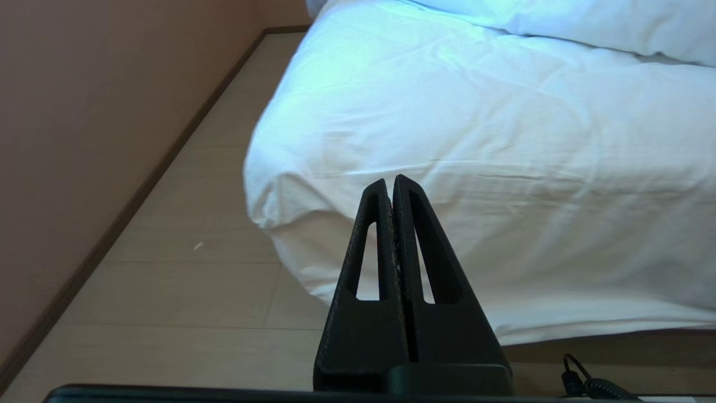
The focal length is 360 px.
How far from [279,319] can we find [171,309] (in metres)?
0.297

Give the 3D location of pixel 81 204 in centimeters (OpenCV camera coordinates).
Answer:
(-79.1, -0.8, 103.5)

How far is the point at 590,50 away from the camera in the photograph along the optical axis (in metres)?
0.521

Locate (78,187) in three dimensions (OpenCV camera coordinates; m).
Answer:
(-0.795, -0.056, 1.027)

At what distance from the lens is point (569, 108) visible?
1.386 ft

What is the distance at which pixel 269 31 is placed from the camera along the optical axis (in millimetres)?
2398

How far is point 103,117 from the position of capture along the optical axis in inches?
43.84

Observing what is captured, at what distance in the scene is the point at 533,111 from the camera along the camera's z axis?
1.390 ft

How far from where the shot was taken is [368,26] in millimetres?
683

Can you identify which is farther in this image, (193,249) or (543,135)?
(193,249)

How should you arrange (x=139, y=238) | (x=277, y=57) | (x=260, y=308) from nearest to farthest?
(x=260, y=308) < (x=139, y=238) < (x=277, y=57)

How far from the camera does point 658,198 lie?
0.388m

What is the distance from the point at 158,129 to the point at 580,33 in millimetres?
1368

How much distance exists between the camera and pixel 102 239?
1.094 m

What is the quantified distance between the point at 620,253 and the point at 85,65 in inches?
53.49

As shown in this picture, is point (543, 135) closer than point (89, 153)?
Yes

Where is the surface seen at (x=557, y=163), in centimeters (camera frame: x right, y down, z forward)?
(21.6, -4.8, 39.0)

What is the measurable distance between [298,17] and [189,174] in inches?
60.24

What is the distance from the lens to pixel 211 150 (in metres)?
1.445

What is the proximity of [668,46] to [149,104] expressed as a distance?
1.445 meters

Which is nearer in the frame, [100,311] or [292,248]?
[292,248]

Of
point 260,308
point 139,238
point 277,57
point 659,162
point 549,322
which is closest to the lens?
point 659,162

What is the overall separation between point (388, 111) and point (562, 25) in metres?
0.308
